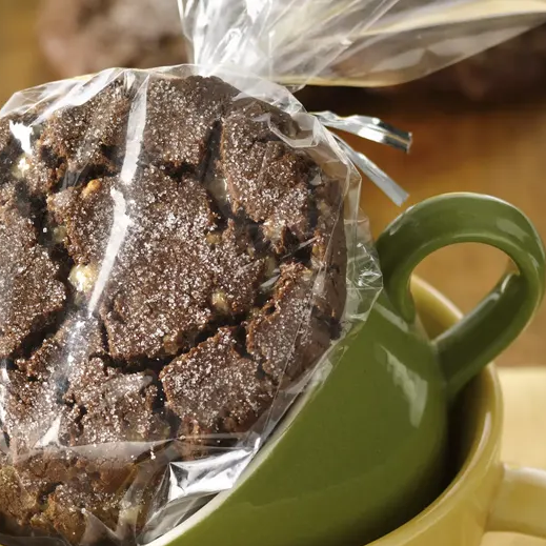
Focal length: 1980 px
A gripper closing on the green mug handle at <497, 303> needs an opening of about 2.9 centimeters.
